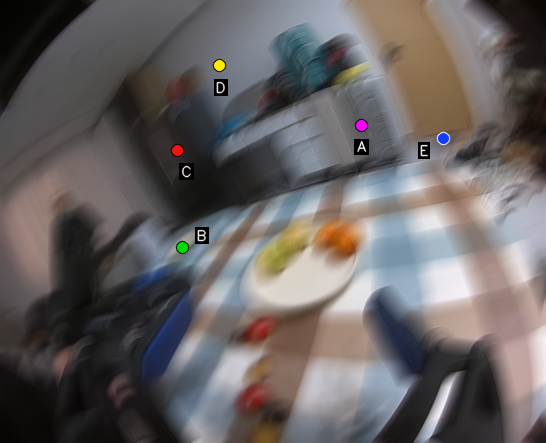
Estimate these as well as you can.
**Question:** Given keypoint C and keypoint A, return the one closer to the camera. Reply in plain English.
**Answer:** Looks like keypoint A.

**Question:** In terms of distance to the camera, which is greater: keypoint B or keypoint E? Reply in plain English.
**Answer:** Keypoint E lies farther out.

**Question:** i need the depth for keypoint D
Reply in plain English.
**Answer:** Around 5.7 ft.

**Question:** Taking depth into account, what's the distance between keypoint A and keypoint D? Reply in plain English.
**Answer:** I'd say 5.8 ft.

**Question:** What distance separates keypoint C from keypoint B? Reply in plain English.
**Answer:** Straight line: 5.5 ft.

